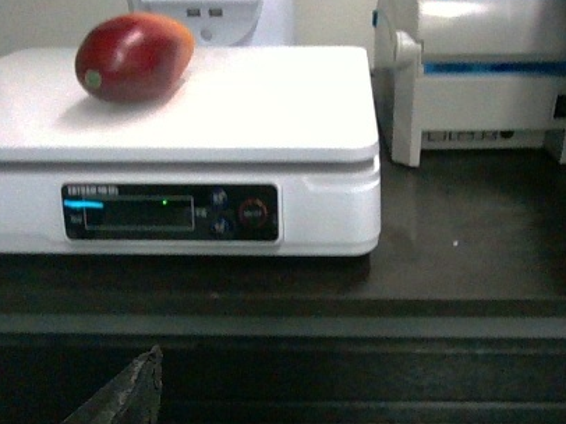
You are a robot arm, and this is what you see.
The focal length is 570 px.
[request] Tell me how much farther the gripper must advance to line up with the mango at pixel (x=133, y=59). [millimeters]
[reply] Around 293 millimeters
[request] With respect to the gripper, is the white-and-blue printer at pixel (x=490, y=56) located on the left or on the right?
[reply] Right
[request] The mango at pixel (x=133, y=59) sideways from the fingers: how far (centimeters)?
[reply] 14.2 centimeters to the left
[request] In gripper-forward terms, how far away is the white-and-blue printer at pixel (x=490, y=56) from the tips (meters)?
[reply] Around 0.408 meters
